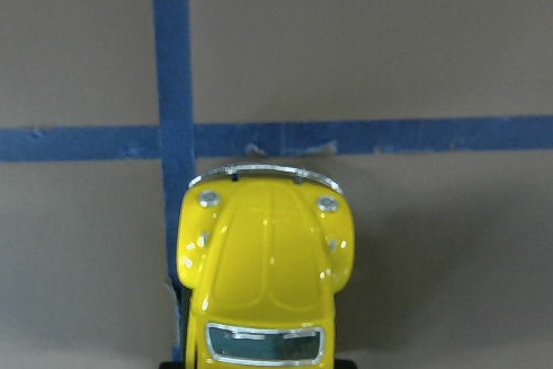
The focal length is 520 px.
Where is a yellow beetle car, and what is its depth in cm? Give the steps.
Pixel: (265, 248)
Opposite edges: (188, 319), (333, 319)
Size in the image = 333 - 188 = 145 px
Physical size ~ 3.6 cm
Depth = focal length * physical size / size in the image = 520 * 3.6 / 145 = 12.9 cm
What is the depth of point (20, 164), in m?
0.16
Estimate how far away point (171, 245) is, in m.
0.16
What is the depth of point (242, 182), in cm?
13.9
